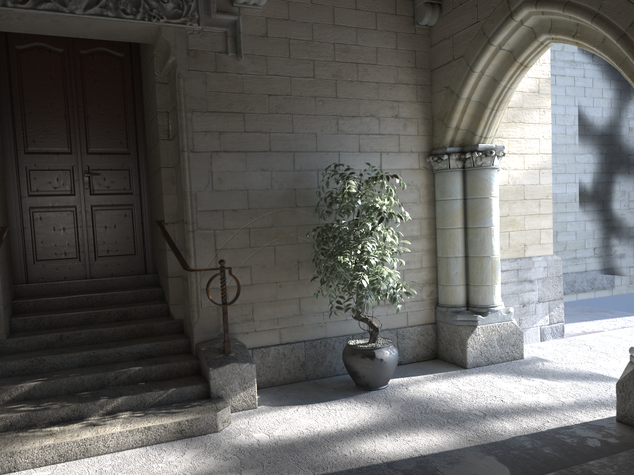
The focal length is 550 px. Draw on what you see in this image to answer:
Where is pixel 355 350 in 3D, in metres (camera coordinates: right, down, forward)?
(0.27, 0.61, 3.80)

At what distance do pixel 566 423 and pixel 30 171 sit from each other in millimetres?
4265

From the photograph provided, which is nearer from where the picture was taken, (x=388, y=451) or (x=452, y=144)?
(x=388, y=451)

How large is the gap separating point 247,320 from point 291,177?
1092mm

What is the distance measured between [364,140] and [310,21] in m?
0.95

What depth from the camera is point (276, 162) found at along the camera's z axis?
398 cm

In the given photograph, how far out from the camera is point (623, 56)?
3.09 meters

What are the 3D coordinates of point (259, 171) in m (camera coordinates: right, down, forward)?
(-0.41, -0.66, 3.93)

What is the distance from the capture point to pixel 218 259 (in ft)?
12.6

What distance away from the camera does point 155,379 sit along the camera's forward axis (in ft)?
11.8

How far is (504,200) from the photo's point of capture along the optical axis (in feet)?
15.9

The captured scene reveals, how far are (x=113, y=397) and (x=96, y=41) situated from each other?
300 centimetres

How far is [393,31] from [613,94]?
2262 mm

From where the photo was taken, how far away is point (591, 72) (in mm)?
5230

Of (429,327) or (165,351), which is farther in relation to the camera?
(429,327)

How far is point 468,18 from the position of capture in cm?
400

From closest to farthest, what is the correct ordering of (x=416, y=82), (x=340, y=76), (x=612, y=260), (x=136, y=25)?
(x=136, y=25) < (x=340, y=76) < (x=416, y=82) < (x=612, y=260)

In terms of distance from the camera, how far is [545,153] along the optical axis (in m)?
5.01

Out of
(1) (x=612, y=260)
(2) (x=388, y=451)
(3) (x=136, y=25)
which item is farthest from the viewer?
(1) (x=612, y=260)

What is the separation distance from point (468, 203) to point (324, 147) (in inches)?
48.7

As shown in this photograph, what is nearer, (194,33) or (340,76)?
(194,33)

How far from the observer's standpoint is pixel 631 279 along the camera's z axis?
8.37 meters

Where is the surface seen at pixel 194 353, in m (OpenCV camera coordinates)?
(-0.85, 0.63, 3.82)
